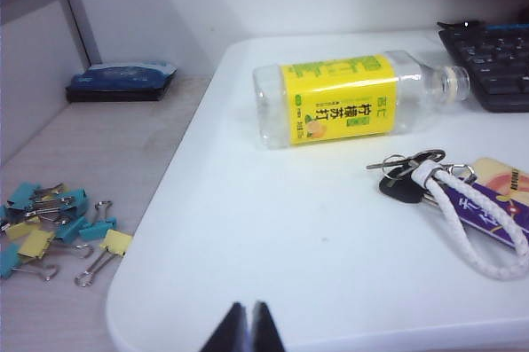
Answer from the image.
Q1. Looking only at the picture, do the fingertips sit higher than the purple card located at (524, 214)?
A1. No

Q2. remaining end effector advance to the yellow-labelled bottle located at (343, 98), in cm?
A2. 22.1 centimeters

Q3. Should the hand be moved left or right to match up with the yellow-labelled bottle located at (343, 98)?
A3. Right

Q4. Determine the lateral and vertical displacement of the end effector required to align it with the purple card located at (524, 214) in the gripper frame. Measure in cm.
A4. Right 14.4 centimeters / down 6.7 centimeters

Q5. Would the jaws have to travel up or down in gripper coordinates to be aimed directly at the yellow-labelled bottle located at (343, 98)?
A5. Down

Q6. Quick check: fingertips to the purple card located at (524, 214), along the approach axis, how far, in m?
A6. 0.127 meters

